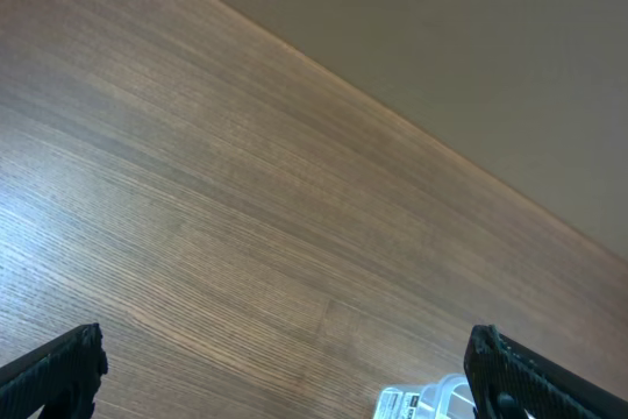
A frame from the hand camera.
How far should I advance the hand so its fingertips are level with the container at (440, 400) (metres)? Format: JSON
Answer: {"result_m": 0.116}
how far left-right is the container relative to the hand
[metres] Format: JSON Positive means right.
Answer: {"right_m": 0.114}
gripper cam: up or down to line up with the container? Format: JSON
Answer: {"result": "down"}
